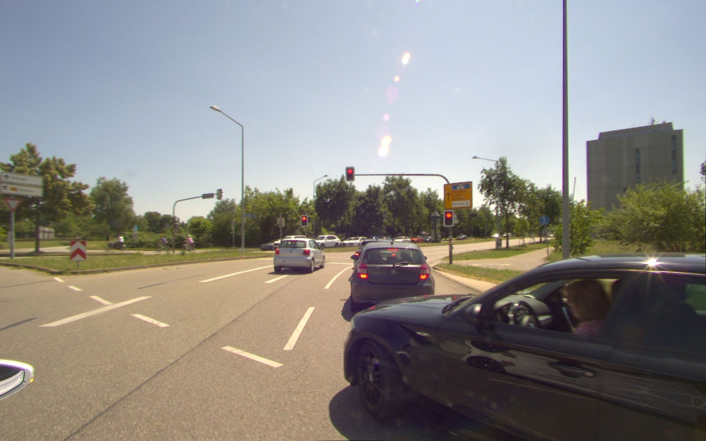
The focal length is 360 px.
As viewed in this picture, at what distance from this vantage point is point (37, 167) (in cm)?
3329

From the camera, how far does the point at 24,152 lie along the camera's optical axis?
34950 millimetres

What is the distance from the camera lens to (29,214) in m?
36.5

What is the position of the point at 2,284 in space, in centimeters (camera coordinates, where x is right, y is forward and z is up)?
(-1038, 1069, -162)

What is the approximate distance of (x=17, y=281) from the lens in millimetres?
11216

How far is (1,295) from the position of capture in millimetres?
8709

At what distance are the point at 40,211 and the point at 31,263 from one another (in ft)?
88.7

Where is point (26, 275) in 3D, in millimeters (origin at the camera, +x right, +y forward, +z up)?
(-11731, 12959, -1665)

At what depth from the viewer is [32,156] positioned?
1402 inches

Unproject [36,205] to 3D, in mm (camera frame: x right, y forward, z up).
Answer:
(-32056, 36509, 2106)

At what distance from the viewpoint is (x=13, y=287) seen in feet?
32.8

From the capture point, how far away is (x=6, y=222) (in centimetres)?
4288

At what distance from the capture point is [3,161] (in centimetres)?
3430

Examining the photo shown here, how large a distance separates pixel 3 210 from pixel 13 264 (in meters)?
26.2

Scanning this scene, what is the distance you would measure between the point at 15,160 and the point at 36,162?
1701 millimetres
